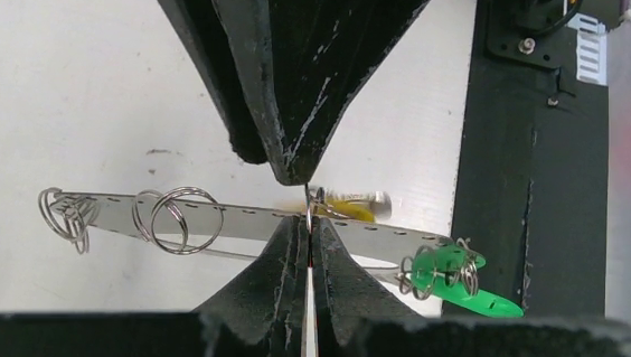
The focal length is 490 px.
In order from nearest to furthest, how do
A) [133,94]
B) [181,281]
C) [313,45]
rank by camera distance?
[313,45] < [181,281] < [133,94]

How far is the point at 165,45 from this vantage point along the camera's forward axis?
0.40m

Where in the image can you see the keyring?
(75, 221)

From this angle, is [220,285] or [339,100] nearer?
[339,100]

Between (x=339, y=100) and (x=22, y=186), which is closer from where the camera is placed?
(x=339, y=100)

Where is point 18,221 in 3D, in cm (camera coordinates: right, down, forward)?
(-21.4, 3.1, 34.9)

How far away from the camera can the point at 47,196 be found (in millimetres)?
353

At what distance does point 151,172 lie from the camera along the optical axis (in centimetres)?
36.7

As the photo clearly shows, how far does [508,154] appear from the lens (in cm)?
40.4

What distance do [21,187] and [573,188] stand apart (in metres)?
0.43

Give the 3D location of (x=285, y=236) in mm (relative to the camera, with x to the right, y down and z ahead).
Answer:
(-7, 15, 123)

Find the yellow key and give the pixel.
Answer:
(354, 208)

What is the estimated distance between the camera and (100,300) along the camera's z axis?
0.34m

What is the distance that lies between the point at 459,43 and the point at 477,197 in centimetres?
14.1

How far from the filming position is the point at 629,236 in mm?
395

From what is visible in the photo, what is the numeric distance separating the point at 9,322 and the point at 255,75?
3.54 inches

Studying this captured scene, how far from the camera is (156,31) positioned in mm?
398

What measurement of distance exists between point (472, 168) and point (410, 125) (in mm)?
62

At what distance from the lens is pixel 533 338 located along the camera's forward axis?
0.108 feet
